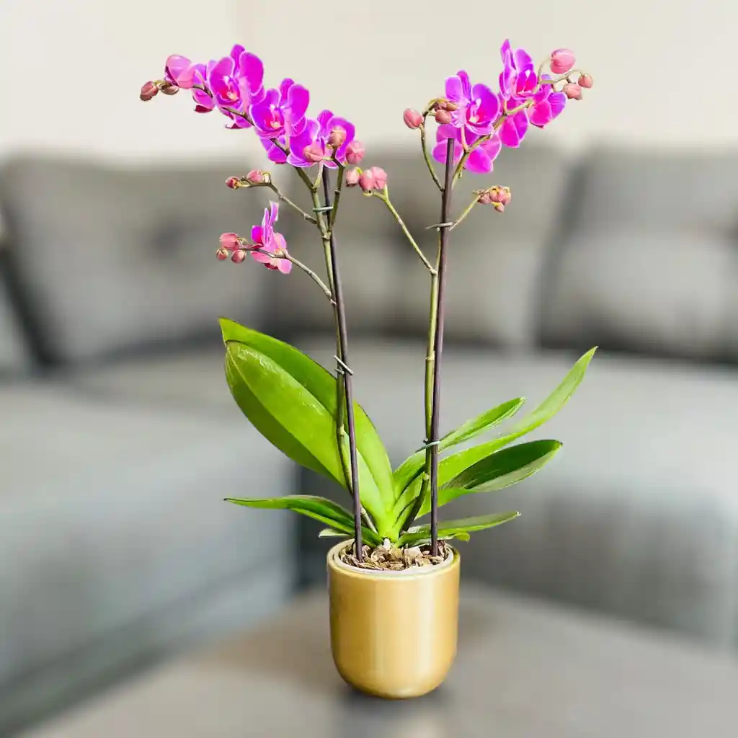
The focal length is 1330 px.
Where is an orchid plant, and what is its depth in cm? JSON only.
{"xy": [325, 396], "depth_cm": 109.6}
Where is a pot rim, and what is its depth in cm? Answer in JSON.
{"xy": [388, 574], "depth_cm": 104.6}
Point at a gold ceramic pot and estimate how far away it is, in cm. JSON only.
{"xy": [393, 625], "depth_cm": 105.0}
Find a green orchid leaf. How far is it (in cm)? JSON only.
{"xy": [303, 411], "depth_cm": 107.7}
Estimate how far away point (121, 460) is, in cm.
161.0
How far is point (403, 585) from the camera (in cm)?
104.3
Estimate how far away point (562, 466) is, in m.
1.590
